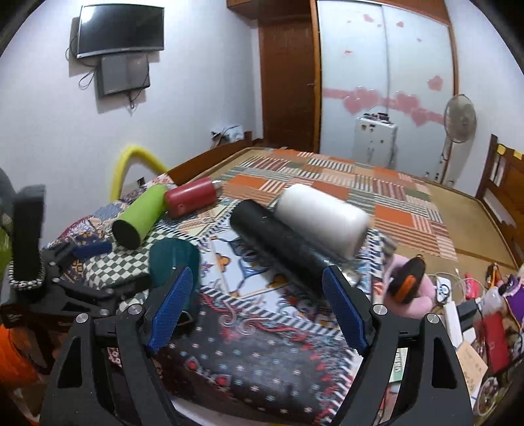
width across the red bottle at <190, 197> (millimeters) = 59
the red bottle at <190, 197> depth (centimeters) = 40
